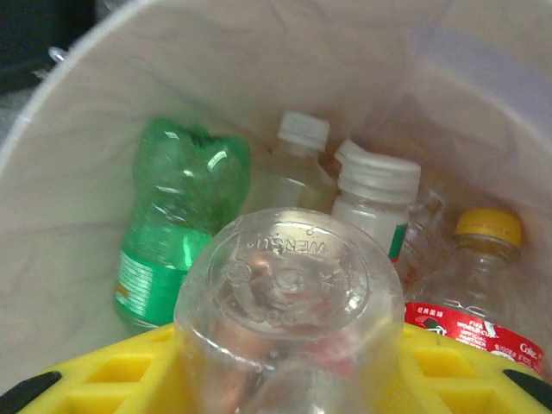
From the lens, the yellow cap at (x=487, y=226) is about 0.171 metres away.
Measured point to point, the point at (x=242, y=57) and the yellow cap at (x=487, y=226) are 0.148 metres apart.
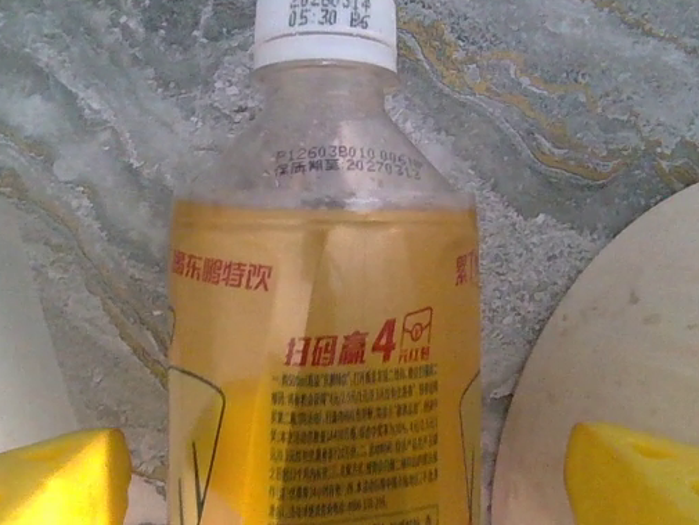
From the lens, the point at (x=480, y=241) is about 0.165 metres away.
Measured point to point, the point at (x=186, y=335) and the point at (x=480, y=241) are 0.098 metres apart.
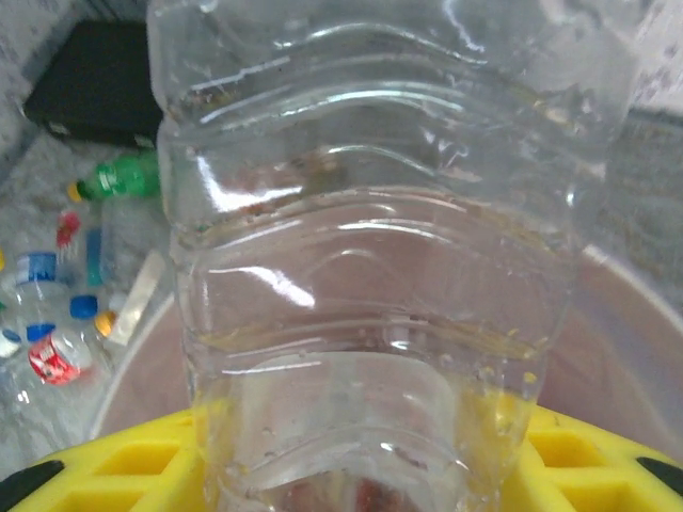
From the lens, the point at (x=48, y=312) is about 0.562 metres away.
Measured point to point, the point at (x=48, y=312) and the point at (x=411, y=57) are 0.586 metres apart.
